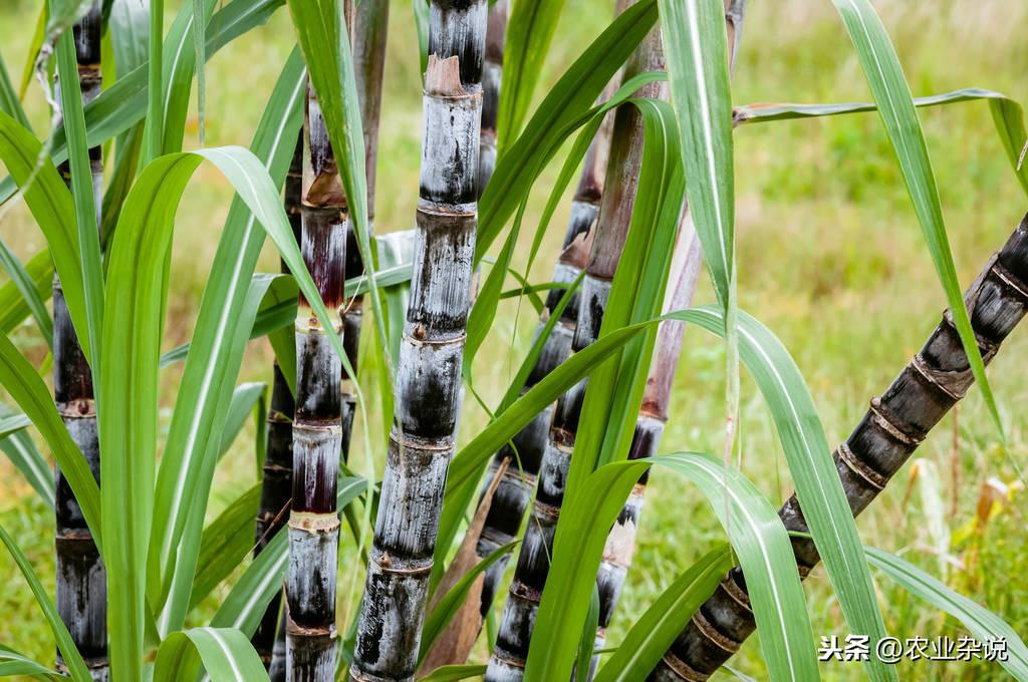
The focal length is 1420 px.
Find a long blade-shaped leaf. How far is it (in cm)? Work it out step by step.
Pixel: (218, 346)
Opposite edges: (153, 605), (292, 54)
Size in pixels = sqrt((292 - 153)^2 + (605 - 54)^2) = 568 px
Physical size: about 44.8 cm
Depth = focal length * physical size / size in pixels = 1420 * 44.8 / 568 = 112.0 cm
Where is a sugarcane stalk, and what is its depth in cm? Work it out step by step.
Pixel: (316, 414)
Opposite edges: (311, 681), (347, 3)
Size in pixels = sqrt((347 - 311)^2 + (681 - 3)^2) = 679 px
Physical size: about 54.2 cm
Depth = focal length * physical size / size in pixels = 1420 * 54.2 / 679 = 113.3 cm
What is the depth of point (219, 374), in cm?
112.0
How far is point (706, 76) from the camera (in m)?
0.842
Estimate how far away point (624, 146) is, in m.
1.231
